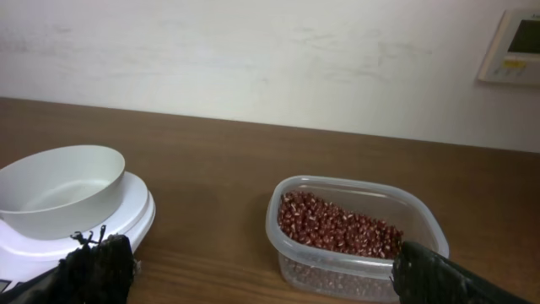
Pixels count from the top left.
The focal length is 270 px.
If the image were rotated by two quarter turns, would the white bowl at <61, 194> sit on the left or right? right
The white bowl at <61, 194> would fall on which page of a book spread, left or right, if the image is printed as-is? left
